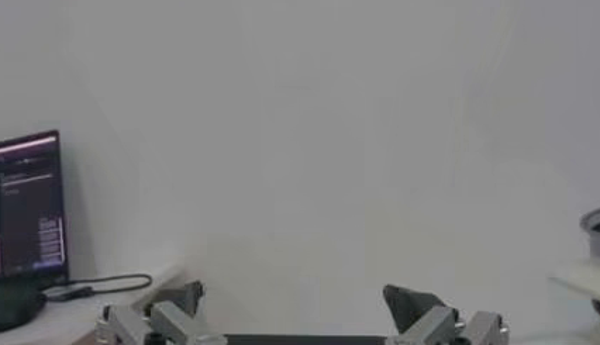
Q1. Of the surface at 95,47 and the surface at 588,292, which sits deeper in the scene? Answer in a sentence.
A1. The surface at 95,47 is further.

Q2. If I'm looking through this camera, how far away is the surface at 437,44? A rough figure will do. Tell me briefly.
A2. Around 29 inches.

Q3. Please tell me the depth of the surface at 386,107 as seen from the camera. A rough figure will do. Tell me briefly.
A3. 30 inches or so.

